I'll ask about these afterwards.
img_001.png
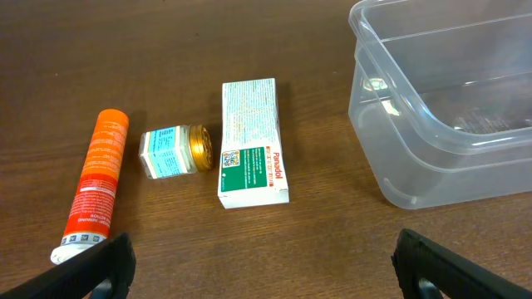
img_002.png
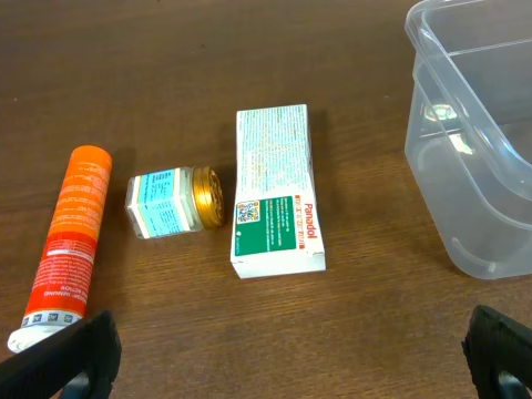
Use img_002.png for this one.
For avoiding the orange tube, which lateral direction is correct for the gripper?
Right
